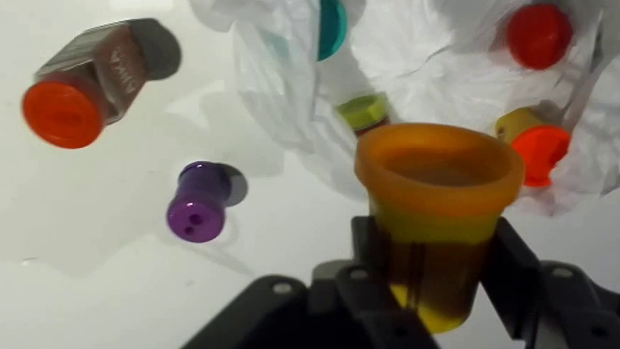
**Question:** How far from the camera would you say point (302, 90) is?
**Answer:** 31.7 cm

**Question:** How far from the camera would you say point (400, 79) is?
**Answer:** 40.1 cm

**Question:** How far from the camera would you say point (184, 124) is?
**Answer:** 42.8 cm

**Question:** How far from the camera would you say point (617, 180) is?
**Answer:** 36.1 cm

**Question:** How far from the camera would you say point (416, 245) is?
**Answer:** 14.0 cm

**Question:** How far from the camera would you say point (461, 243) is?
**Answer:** 13.9 cm

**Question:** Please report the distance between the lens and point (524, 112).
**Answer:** 40.3 cm

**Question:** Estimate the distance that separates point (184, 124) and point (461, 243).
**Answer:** 32.7 cm

